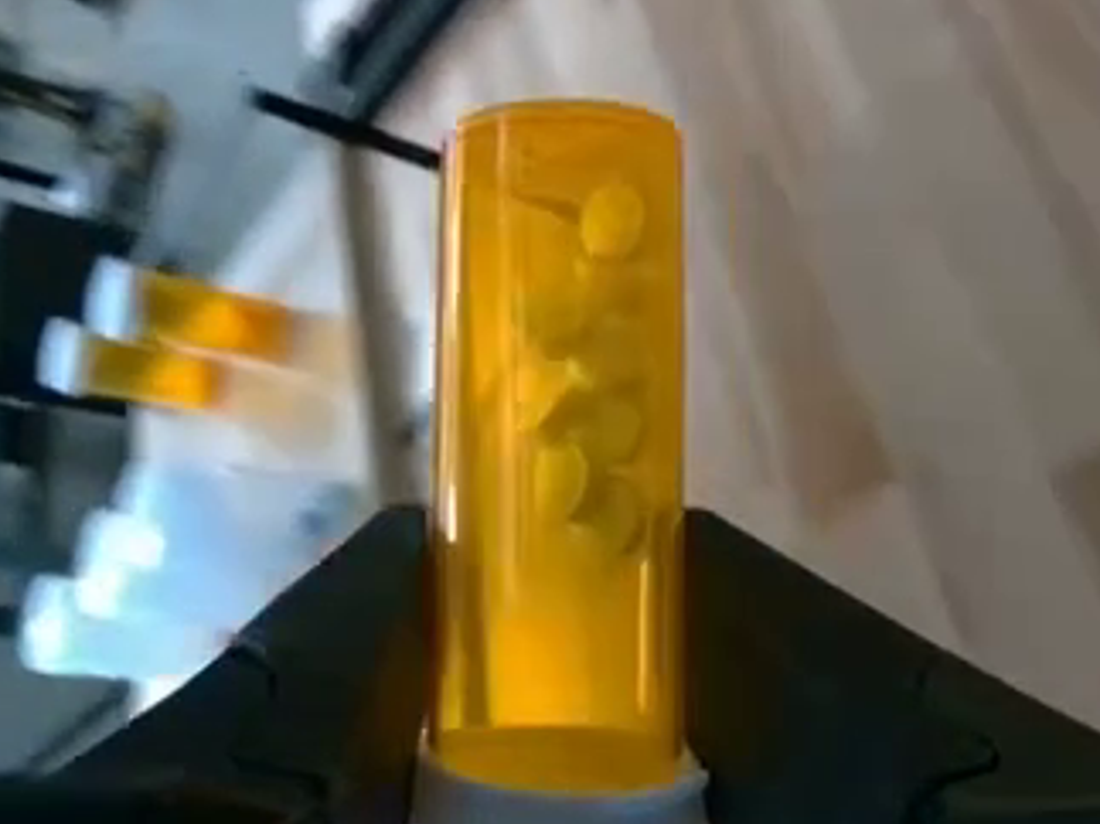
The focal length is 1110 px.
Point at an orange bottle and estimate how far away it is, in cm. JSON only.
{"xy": [563, 430], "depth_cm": 9.3}
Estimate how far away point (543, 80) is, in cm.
55.9
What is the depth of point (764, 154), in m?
0.42
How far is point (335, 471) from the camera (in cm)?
34.8
